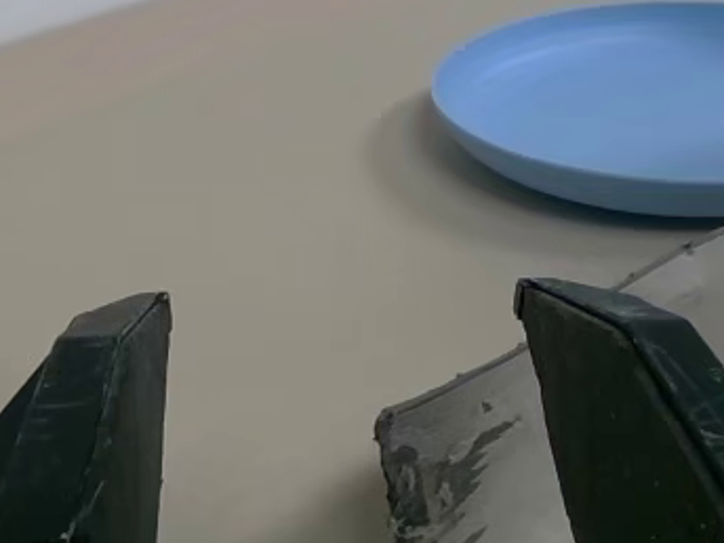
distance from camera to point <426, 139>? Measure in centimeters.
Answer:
39
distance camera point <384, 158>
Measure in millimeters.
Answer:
377
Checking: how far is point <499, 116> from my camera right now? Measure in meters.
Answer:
0.39
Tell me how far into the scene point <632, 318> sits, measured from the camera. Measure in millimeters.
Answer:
85
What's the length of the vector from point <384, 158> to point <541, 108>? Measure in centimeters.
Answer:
8
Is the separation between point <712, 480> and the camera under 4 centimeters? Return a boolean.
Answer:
false
